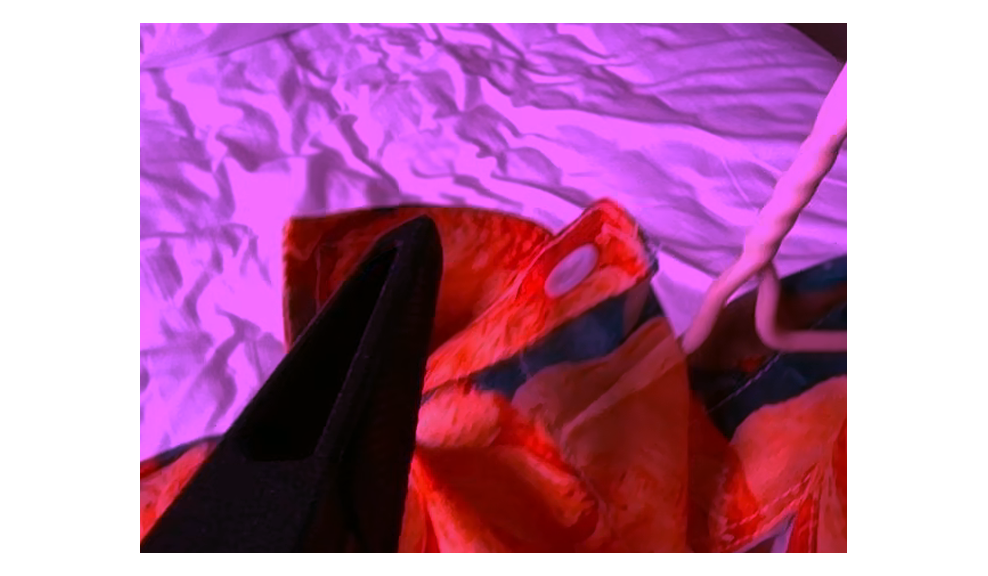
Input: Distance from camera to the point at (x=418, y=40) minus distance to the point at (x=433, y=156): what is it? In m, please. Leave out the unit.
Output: 0.106
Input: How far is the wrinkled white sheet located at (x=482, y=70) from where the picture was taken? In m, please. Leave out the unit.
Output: 0.738
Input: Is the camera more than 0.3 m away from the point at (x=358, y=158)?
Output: Yes
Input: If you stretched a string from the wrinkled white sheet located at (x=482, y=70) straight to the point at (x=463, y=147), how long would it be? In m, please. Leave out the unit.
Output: 0.111
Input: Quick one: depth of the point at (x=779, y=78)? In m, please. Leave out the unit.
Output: 0.679
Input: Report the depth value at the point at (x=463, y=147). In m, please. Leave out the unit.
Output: 0.674
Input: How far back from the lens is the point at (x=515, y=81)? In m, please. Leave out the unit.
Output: 0.720
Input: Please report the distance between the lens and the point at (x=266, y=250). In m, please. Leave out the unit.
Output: 0.631
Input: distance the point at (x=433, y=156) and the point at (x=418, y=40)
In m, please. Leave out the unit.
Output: 0.177
